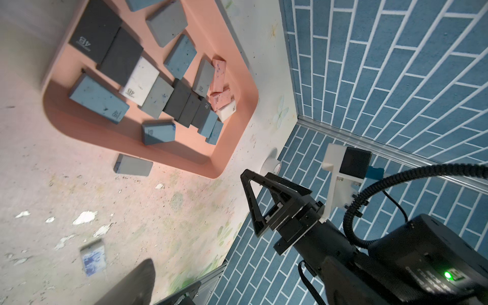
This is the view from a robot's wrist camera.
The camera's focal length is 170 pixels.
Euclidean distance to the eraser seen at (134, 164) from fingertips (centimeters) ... 20.2
